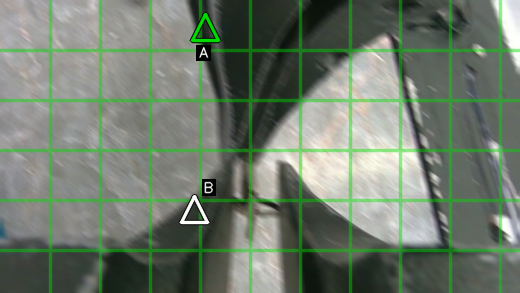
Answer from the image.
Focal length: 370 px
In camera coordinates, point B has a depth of 10 cm.
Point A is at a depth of 15 cm.
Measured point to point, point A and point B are 8 cm apart.
